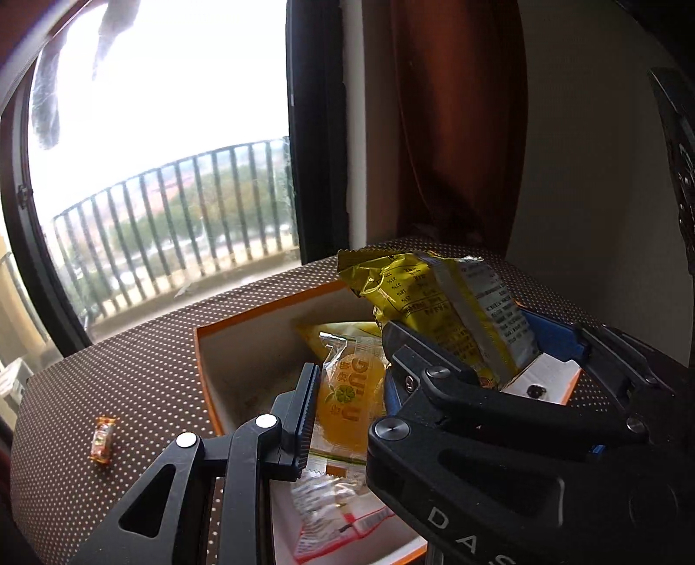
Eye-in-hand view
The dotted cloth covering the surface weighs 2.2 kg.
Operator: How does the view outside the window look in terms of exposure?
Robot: Bright and overexposed
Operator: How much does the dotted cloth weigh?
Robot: 2.2 kg
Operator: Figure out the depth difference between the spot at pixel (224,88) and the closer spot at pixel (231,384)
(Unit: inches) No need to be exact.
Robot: 4
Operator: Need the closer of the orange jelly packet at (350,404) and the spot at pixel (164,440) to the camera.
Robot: orange jelly packet at (350,404)
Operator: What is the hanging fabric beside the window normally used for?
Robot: It is used to block light and give privacy.
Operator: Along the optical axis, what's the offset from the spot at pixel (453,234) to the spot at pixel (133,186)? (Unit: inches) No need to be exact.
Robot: -9
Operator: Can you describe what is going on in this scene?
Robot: A black gripper is reaching over an open box that holds several packaged snacks, on a surface covered in dark cloth with pale dots. One small wrapped item lies on the cloth away from the box. Behind it are a bright window with a railing outside and a reddish-brown curtain.
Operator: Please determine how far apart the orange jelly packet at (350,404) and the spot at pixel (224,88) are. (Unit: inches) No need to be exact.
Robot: 24
